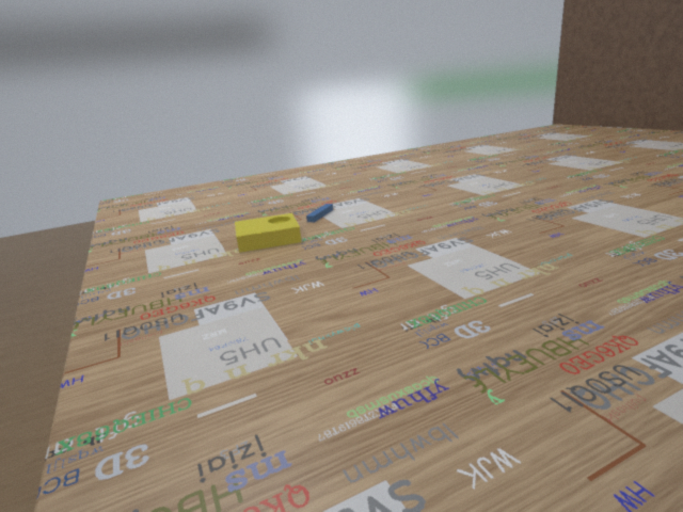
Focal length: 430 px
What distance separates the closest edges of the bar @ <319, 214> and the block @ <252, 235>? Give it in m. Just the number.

0.025

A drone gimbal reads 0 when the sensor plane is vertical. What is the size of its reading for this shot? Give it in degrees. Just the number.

22

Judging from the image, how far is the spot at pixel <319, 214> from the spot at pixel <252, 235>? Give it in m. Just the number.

0.128

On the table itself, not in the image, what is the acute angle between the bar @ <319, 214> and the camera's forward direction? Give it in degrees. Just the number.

27

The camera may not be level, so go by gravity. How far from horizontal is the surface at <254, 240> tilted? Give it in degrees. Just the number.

90

